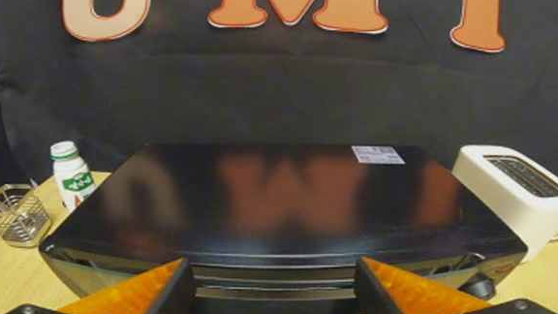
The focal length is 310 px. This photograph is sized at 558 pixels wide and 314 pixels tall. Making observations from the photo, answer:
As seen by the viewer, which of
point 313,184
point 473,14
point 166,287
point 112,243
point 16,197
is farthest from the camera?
point 473,14

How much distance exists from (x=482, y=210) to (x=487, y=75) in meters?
0.613

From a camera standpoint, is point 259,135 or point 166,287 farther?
point 259,135

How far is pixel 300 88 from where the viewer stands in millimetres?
663

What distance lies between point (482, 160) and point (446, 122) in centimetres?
31.9

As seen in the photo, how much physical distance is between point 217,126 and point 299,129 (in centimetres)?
18.7

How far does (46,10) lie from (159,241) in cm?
87.1

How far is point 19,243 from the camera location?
345mm

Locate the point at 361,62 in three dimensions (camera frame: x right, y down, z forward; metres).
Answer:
(0.180, -0.234, 0.632)

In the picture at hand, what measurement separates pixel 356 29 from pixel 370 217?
0.531 metres

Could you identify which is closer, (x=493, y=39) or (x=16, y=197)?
(x=16, y=197)

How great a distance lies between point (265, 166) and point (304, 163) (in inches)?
1.55

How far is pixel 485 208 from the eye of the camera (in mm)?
222

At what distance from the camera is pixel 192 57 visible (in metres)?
0.633

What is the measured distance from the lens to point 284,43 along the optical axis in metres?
0.618

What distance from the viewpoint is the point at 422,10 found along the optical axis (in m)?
0.574

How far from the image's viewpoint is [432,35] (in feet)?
1.961

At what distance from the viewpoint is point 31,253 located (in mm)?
344

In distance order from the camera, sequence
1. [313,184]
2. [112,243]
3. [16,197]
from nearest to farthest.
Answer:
[112,243]
[313,184]
[16,197]

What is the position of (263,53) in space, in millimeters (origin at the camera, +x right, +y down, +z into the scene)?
(-31, -250, 628)

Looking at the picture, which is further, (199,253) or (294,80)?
(294,80)

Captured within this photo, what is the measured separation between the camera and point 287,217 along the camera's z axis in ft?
0.719

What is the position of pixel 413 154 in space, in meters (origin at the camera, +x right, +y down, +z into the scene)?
(0.157, -0.003, 0.342)
